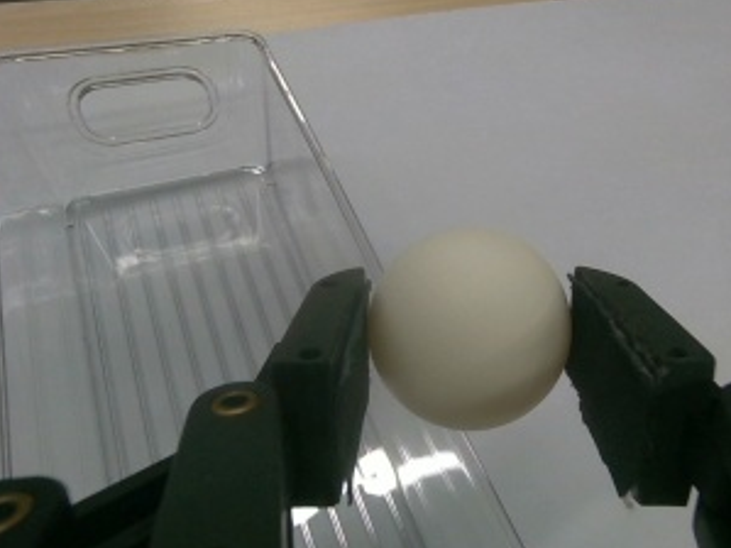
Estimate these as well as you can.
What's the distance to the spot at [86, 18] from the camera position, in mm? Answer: 373 mm.
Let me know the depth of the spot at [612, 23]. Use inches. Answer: 15.8 in.
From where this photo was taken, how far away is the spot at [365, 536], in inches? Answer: 7.3 in.
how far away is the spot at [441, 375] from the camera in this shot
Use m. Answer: 0.086 m.
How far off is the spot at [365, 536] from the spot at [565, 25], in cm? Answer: 38.1 cm.
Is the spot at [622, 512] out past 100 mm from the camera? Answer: Yes.
